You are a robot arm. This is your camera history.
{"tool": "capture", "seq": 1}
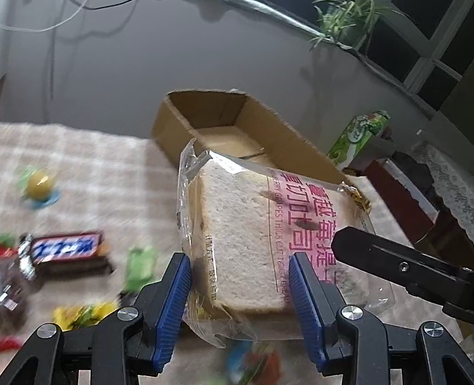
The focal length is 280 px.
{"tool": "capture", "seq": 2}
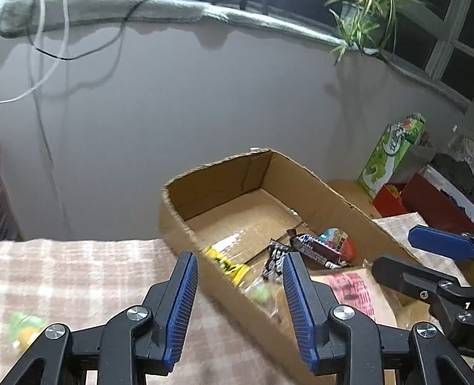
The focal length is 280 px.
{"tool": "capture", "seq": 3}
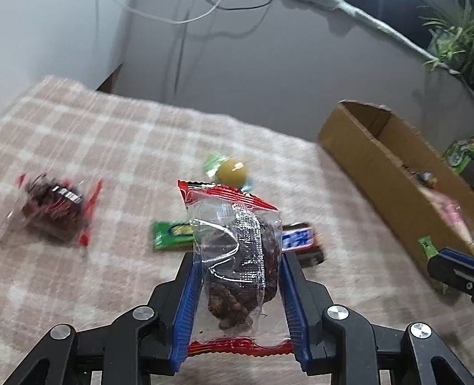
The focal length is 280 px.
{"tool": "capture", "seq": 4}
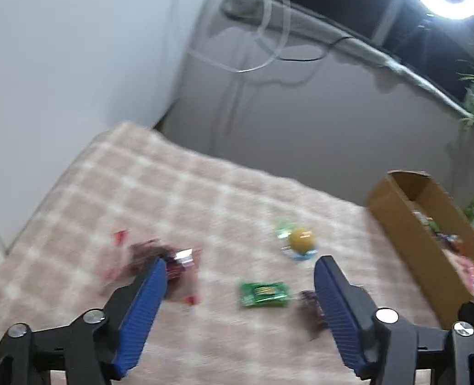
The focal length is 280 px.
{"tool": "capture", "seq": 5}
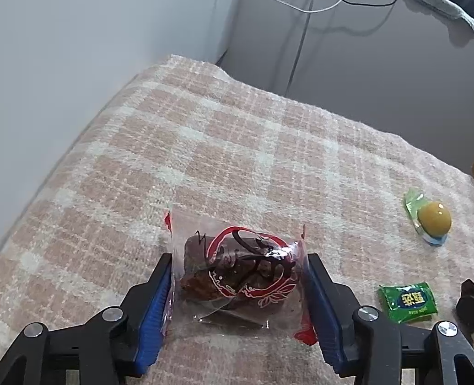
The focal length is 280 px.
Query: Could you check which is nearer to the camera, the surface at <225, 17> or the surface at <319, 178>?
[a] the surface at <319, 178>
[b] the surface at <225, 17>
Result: [a]
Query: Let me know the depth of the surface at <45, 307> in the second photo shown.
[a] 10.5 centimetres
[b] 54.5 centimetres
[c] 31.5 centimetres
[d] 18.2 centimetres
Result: [d]
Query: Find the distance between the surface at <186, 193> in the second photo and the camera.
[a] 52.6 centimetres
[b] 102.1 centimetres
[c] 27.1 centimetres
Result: [c]
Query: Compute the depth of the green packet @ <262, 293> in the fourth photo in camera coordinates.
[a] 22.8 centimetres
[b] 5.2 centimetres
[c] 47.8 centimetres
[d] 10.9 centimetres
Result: [a]
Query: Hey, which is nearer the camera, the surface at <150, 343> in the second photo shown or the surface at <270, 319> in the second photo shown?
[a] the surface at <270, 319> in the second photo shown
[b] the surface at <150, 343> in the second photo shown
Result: [b]
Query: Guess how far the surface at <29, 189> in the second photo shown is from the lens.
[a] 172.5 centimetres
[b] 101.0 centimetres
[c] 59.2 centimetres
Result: [c]
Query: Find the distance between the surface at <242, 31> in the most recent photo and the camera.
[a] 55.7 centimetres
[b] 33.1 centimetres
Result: [a]
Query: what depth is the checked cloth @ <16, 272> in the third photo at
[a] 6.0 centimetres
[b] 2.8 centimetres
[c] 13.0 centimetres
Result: [c]
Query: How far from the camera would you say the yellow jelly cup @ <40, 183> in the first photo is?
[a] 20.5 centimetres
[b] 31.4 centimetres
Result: [a]
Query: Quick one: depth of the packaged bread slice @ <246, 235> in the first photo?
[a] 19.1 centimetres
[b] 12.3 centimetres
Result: [b]
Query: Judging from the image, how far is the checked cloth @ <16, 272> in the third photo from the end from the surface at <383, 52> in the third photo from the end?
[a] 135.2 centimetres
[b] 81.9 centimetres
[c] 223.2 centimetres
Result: [b]
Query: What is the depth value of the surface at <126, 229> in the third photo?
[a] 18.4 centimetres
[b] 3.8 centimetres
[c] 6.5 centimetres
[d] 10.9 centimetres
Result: [a]
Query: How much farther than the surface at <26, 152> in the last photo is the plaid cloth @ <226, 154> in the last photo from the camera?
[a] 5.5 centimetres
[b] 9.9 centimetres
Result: [a]
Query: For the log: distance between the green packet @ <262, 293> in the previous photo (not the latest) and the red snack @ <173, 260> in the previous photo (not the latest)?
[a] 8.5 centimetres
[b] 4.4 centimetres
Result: [a]
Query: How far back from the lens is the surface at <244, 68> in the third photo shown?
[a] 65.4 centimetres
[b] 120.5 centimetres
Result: [a]
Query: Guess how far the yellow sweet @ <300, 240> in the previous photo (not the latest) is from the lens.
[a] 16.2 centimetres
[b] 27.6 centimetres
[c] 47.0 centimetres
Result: [b]
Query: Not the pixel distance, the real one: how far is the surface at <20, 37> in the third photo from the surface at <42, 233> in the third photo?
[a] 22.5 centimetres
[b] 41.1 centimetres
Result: [a]
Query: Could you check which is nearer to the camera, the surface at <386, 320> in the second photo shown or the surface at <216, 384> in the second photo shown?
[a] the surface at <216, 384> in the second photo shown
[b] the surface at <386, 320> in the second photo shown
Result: [a]
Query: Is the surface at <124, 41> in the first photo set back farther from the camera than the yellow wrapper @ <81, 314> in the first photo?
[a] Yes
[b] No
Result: [a]
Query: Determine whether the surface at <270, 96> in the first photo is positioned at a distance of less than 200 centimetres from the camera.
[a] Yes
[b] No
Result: [a]
